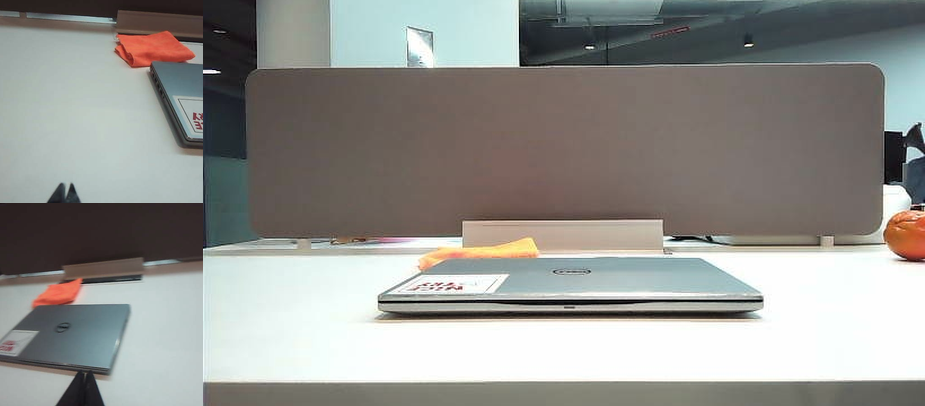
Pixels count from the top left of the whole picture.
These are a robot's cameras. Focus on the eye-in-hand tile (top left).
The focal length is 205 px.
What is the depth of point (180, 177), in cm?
24.3
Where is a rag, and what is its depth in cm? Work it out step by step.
Location: (153, 48)
Edges: (115, 51), (186, 47)
Size in pixels = √((186 - 115)² + (51 - 47)²) = 71 px
Physical size ≈ 17.3 cm
Distance from the camera = focal length · physical size / size in pixels = 205 · 17.3 / 71 = 50.0 cm
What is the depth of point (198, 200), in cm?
22.1
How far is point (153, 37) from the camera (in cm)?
57.7
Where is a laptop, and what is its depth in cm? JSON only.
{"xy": [196, 104], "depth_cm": 32.9}
